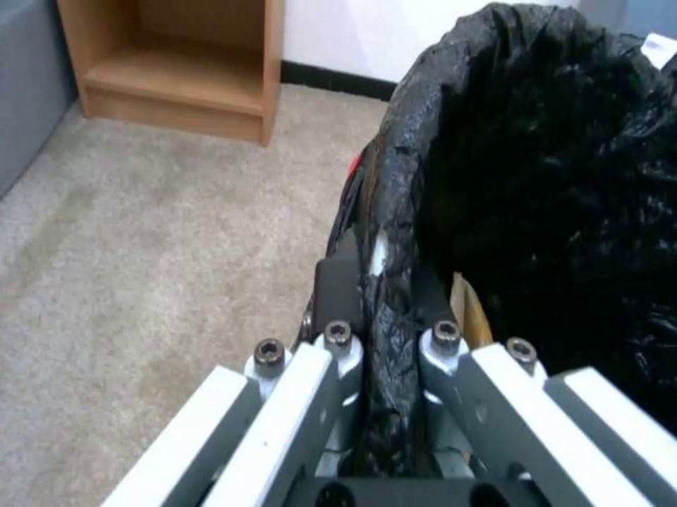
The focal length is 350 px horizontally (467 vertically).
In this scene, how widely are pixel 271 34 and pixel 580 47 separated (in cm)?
64.6

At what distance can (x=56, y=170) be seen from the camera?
24.35 inches

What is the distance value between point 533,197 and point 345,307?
17.5 cm

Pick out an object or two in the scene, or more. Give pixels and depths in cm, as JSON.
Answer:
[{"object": "black liner", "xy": [536, 175], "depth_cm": 20.8}]

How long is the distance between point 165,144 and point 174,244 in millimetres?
256

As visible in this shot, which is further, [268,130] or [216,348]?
[268,130]

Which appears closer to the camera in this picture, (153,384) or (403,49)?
(153,384)

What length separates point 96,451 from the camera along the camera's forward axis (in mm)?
361

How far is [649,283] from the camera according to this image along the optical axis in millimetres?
207

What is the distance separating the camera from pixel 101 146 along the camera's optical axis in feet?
2.256

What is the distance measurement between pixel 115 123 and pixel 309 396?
857 mm

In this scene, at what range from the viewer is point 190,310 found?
1.602ft

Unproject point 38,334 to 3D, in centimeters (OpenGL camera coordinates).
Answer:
(-37.3, -7.8, -42.7)

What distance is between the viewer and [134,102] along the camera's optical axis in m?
0.739

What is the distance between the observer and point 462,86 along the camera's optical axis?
0.132 metres

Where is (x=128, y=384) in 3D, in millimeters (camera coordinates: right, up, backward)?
(-250, -119, -410)

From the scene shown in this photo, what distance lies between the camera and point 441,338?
0.089m
